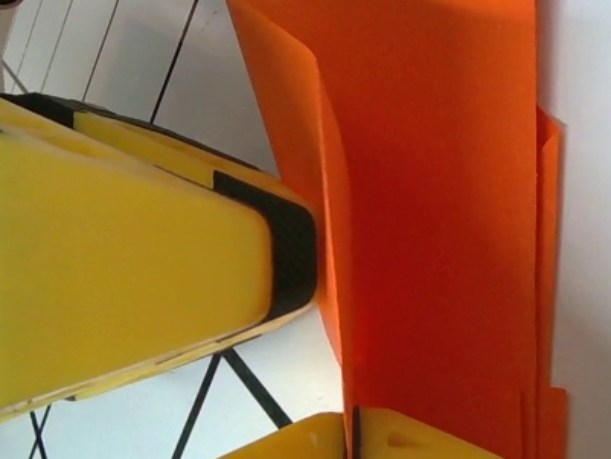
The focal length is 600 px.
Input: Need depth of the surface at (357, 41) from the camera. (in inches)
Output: 5.1 in from the camera.
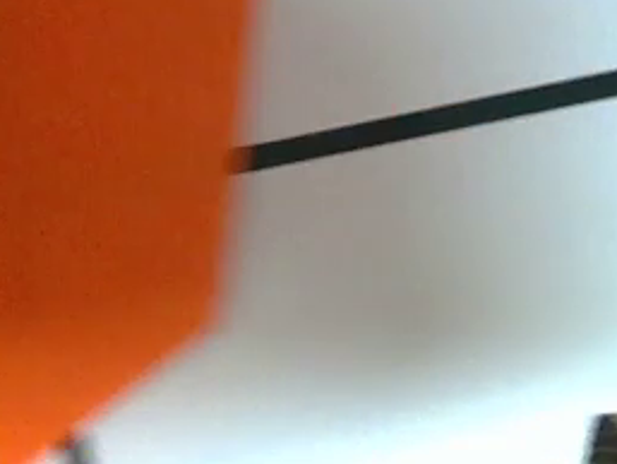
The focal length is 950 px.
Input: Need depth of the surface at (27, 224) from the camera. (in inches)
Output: 5.7 in from the camera.
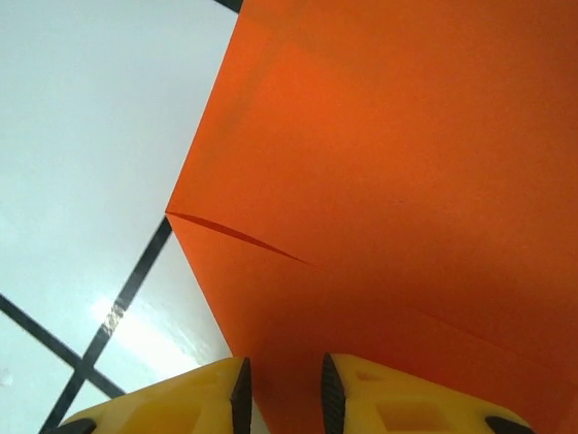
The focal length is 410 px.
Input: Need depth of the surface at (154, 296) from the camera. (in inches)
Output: 4.0 in from the camera.
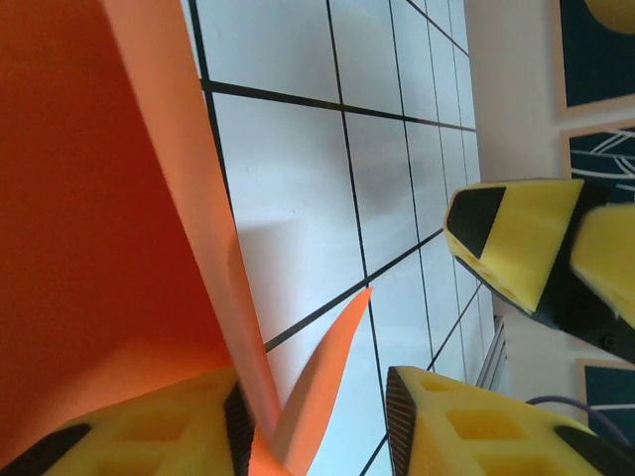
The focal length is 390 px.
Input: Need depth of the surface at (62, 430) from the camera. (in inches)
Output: 2.5 in from the camera.
